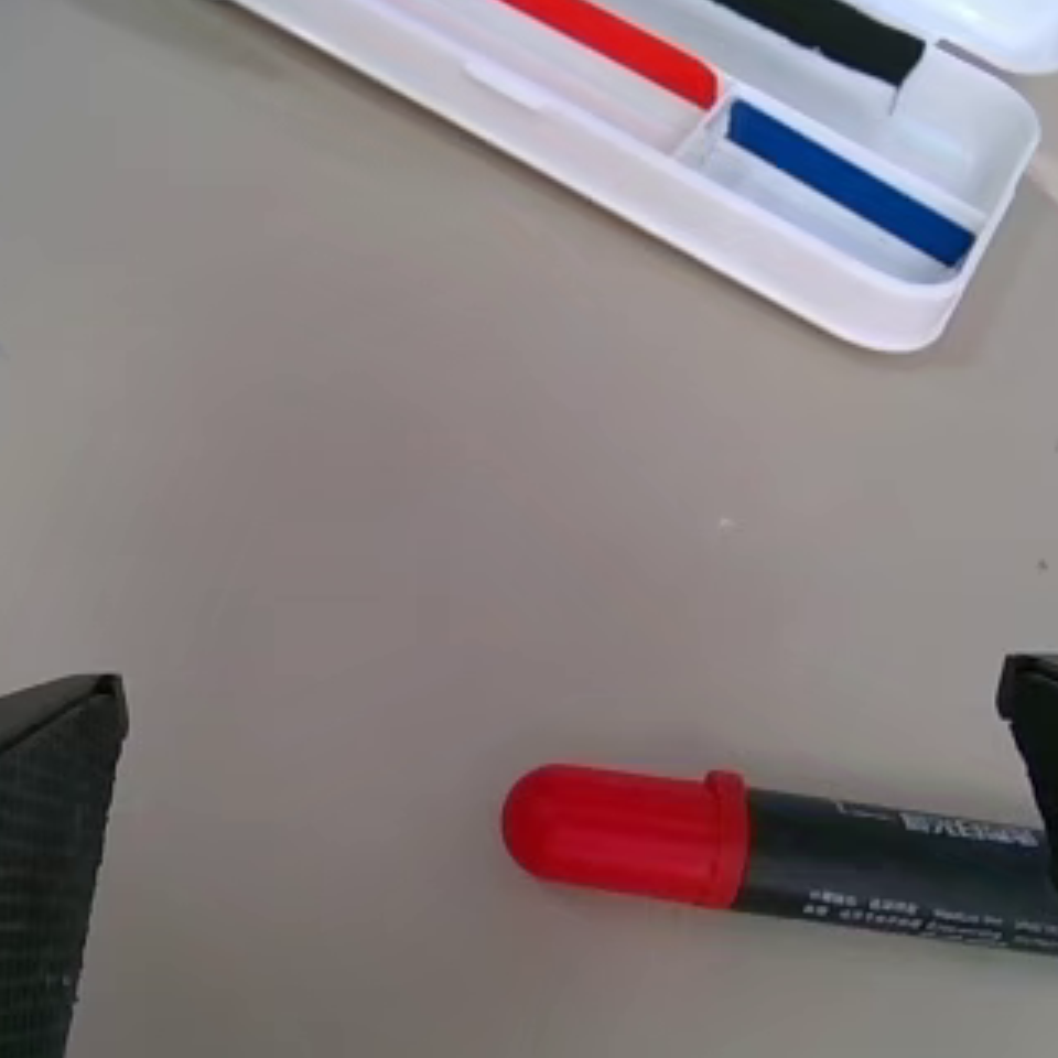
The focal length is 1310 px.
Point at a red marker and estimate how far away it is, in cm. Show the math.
Position in the image: (702, 841)
Edges: (783, 915), (801, 797)
Size in pixels = √((801 - 783)² + (915 - 797)²) = 119 px
Actual size ≈ 1.6 cm
Depth = focal length · actual size / size in pixels = 1310 · 1.6 / 119 = 17.6 cm
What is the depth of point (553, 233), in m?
0.253
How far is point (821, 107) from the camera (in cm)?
29.0
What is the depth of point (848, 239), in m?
0.263
